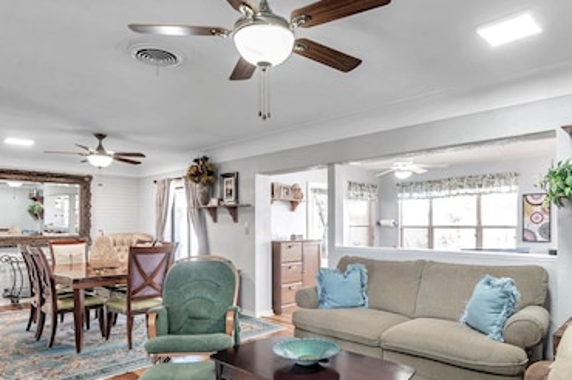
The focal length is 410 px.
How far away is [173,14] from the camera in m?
2.39

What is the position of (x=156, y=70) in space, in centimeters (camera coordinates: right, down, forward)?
(-97, -90, 329)

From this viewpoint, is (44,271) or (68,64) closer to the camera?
(68,64)

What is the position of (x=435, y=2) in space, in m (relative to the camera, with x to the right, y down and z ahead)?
(0.79, -0.97, 2.20)

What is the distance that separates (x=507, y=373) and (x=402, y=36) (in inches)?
87.4

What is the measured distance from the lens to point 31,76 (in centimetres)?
339

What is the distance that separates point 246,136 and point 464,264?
324 cm

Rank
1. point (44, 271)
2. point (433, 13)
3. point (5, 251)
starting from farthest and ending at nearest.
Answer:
point (5, 251) → point (44, 271) → point (433, 13)

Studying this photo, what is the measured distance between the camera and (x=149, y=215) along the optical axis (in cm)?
848

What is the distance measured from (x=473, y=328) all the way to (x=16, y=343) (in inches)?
180

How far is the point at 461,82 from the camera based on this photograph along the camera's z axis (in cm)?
338

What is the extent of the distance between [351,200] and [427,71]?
4.70 m

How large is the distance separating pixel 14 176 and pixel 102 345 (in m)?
4.41

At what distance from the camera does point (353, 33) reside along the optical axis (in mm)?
2568

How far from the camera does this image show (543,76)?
310 cm

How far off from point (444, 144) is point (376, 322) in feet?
5.72

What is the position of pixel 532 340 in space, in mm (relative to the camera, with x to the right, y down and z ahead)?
(1613, 987, 2514)

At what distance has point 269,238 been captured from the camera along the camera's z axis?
582 cm

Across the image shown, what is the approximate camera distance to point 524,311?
277 centimetres

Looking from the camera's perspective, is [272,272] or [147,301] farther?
[272,272]

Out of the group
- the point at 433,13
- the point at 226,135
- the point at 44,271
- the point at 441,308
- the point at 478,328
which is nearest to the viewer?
the point at 433,13

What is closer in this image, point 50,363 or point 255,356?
point 255,356

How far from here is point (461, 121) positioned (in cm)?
367
